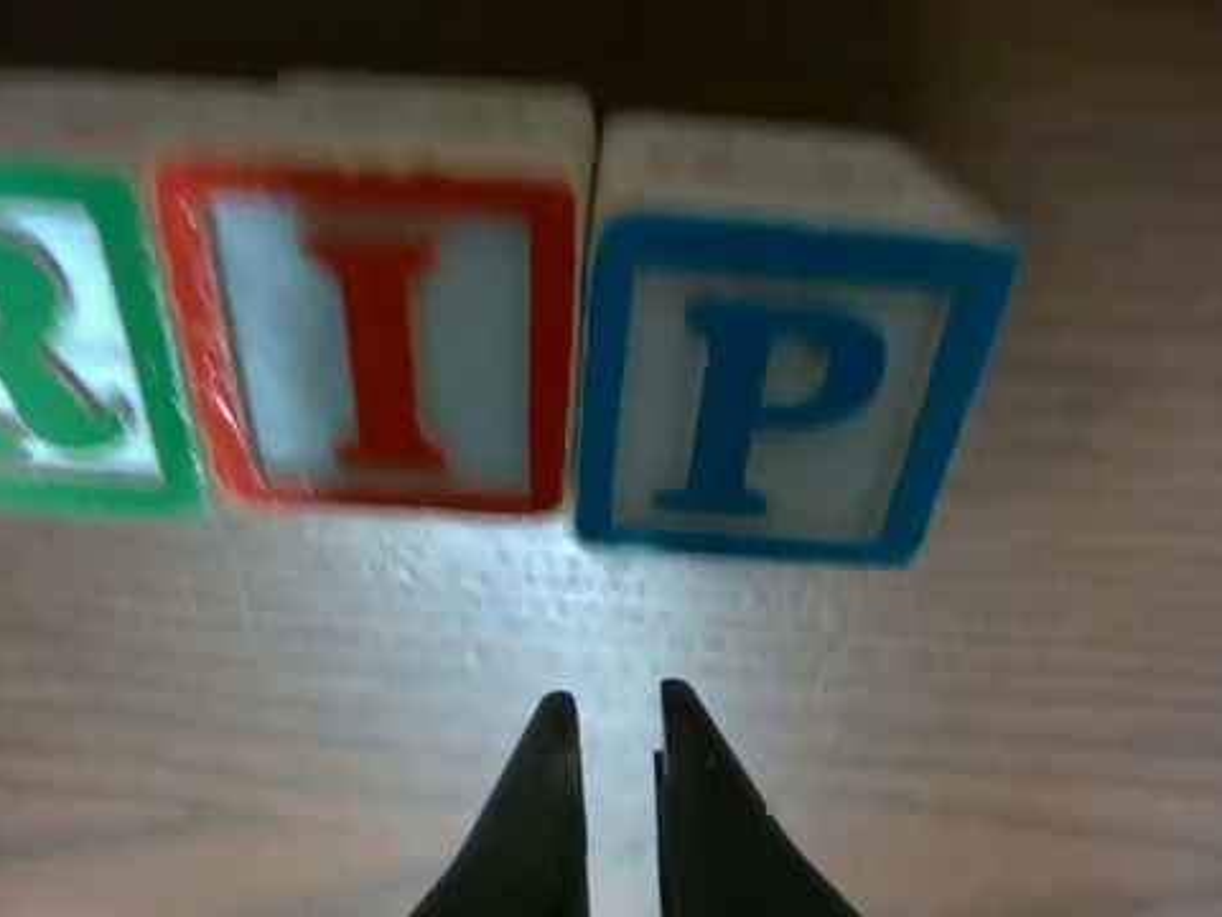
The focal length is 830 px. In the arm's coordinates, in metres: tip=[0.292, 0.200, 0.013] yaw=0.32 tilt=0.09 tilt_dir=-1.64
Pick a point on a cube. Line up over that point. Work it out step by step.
Cube: pixel (803, 271)
Where the gripper would land: (601, 621)
Gap right in the image ≈ 0.015 m
Gap up in the image ≈ 0.060 m
Image right, in the arm's axes = (cos(yaw), sin(yaw)) = (cos(0.32), sin(0.32)) = (0.949, 0.315)
Image up, in the arm's axes = (-sin(yaw), cos(yaw)) = (-0.315, 0.949)
Move = gap right * image right + gap up * image up = 0.015 * (0.949, 0.315) + 0.060 * (-0.315, 0.949) = (-0.005, 0.062) m
Goal = tip + move = (0.292, 0.200) + (-0.005, 0.062) = (0.287, 0.262) m
Distance to move = sqrt((-0.005)^2 + 0.062^2) = 0.062 m
Lined up to begin with (within 0.02 m)? 0.062 >= 0.02, so no
